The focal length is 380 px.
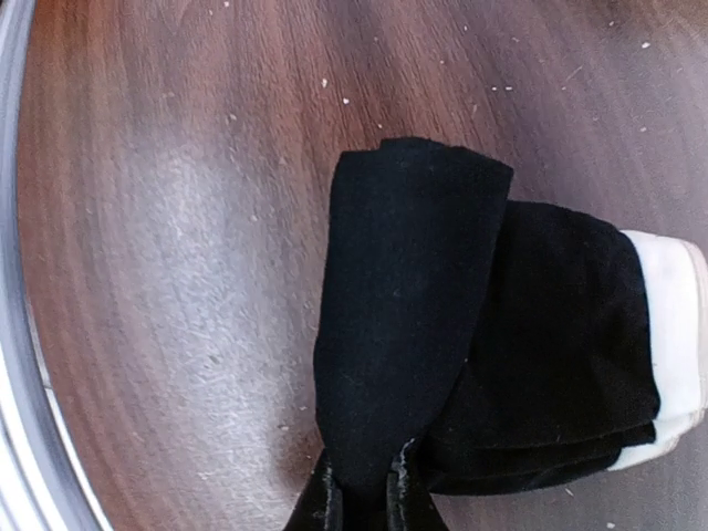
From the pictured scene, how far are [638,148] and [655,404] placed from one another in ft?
0.32

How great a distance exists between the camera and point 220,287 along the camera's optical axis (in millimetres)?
108

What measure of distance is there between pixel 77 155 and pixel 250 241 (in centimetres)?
8.0

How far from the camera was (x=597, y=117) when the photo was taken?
0.12 meters

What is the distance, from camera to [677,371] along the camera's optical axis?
8.0 cm

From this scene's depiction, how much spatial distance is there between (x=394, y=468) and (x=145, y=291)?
9.1cm

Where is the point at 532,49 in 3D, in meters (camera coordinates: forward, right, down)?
(0.118, 0.067, -0.082)

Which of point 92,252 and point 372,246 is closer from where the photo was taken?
point 372,246

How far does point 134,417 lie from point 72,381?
0.097 ft

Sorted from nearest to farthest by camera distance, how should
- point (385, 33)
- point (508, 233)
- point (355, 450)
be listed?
point (355, 450) → point (508, 233) → point (385, 33)

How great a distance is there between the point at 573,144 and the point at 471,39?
0.05 meters

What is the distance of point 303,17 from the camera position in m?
0.12

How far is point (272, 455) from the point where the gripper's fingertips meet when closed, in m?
0.03

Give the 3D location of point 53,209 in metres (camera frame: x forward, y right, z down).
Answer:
(0.107, -0.115, -0.020)

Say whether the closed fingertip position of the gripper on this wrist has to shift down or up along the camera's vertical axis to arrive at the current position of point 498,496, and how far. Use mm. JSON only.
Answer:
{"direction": "down", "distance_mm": 27}

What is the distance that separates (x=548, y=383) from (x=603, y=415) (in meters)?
0.02

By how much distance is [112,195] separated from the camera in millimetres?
109

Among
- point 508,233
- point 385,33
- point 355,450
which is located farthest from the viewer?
point 385,33

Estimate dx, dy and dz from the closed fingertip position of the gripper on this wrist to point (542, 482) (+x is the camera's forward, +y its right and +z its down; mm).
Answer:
(5, 58, 17)

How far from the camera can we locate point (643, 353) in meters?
0.09

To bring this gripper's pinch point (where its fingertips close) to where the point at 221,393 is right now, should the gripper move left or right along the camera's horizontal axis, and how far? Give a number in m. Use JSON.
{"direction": "left", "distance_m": 0.044}

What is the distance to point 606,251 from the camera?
91 mm

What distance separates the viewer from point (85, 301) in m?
0.11

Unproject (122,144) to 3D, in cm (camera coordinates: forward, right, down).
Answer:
(11.0, -8.4, -4.2)

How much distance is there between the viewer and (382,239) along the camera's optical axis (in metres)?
0.08

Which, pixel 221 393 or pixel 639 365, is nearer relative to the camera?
pixel 639 365

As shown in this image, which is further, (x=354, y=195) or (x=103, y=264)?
(x=103, y=264)
